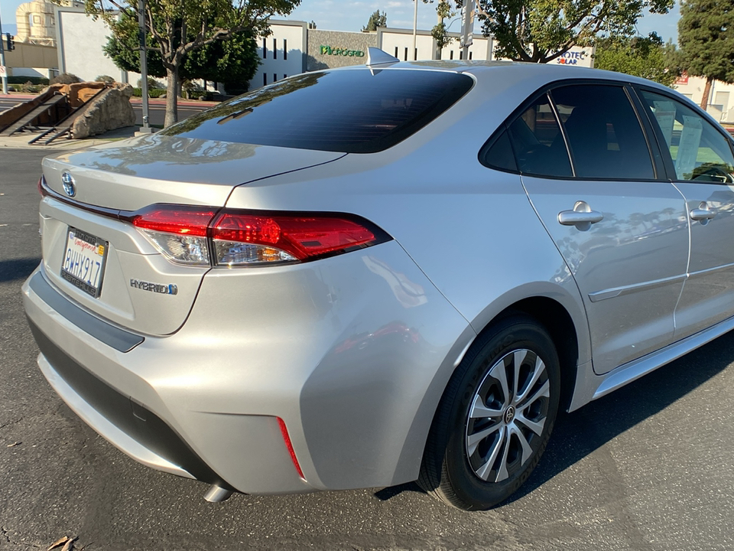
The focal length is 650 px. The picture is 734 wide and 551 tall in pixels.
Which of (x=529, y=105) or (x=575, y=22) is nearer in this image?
(x=529, y=105)

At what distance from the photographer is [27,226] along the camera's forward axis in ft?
23.3

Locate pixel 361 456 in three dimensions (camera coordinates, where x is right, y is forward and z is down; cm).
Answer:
(-2, 202, 56)

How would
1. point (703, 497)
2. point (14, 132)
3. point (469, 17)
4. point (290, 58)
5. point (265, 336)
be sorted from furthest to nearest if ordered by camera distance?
point (290, 58) > point (14, 132) > point (469, 17) > point (703, 497) > point (265, 336)

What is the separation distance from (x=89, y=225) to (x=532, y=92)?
5.77 feet

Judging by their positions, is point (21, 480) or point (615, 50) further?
point (615, 50)

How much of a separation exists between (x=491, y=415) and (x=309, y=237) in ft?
3.26

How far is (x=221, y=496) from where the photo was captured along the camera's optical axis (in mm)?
2055

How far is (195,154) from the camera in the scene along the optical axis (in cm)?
224

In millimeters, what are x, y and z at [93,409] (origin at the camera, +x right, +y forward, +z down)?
(-930, 2280, 456)

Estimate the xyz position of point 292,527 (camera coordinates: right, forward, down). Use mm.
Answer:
(-267, 2363, 911)

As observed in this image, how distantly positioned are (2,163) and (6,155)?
61.5 inches

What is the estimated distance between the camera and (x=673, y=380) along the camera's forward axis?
3.66 metres

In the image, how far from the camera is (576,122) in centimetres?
280

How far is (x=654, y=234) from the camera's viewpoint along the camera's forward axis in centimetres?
283

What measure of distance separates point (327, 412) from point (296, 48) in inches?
2140

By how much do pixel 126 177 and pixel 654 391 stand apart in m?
2.92

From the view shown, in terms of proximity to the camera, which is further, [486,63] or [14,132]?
[14,132]

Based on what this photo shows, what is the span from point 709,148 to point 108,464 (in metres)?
3.46

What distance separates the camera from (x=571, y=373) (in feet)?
8.70

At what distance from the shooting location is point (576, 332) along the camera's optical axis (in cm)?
254

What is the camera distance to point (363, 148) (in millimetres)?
2172

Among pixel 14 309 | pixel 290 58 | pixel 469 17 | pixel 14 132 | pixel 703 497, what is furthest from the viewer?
pixel 290 58
